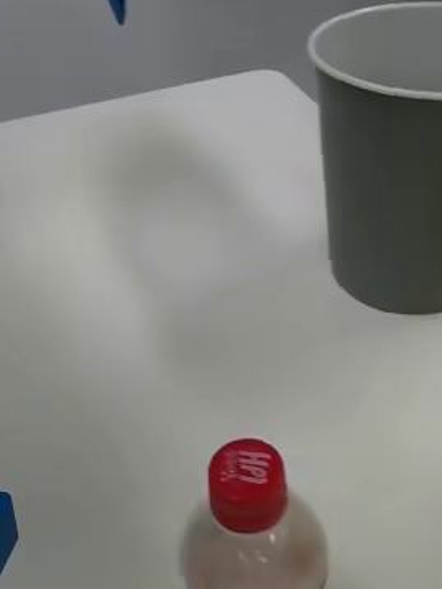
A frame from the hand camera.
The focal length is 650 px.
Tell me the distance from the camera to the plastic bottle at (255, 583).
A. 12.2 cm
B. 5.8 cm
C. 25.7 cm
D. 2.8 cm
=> C
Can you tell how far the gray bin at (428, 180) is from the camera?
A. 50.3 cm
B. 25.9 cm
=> A
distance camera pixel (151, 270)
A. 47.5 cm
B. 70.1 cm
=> B
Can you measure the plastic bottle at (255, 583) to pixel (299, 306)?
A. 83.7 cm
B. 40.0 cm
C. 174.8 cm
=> B
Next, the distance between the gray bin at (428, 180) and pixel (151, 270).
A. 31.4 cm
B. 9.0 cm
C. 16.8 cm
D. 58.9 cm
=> A
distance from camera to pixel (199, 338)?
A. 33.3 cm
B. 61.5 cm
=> B
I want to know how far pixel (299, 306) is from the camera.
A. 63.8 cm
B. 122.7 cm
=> A
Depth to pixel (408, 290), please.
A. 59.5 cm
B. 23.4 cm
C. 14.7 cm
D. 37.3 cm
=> A
